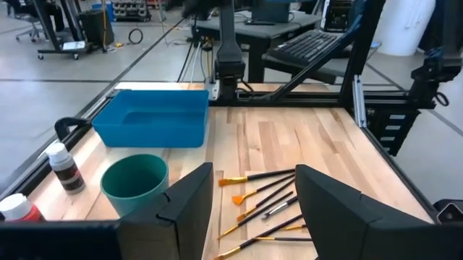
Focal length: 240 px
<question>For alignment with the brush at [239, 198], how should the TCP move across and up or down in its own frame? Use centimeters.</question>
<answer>Left by 0.1 centimetres, down by 20.6 centimetres</answer>
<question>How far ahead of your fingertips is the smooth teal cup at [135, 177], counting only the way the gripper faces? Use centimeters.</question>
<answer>Approximately 21.0 centimetres</answer>
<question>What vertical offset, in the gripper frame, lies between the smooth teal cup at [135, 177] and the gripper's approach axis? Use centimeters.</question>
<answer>Down by 12.8 centimetres</answer>
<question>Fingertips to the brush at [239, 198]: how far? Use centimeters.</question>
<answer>Approximately 33.6 centimetres</answer>
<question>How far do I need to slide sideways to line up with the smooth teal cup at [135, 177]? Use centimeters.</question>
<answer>Left by 15.8 centimetres</answer>
